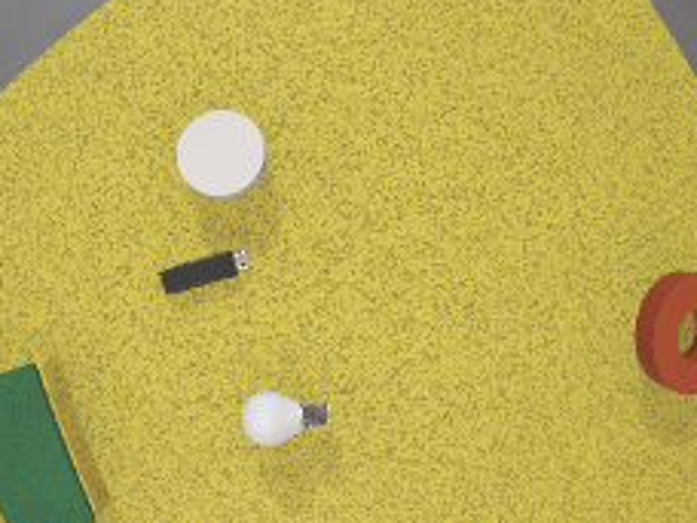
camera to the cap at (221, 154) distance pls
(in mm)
238
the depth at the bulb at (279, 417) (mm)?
234
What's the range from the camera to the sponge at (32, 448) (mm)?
218
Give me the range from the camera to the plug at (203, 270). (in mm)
249
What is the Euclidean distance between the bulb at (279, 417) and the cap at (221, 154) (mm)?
128
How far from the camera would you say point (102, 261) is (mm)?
249
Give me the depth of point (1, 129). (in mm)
242
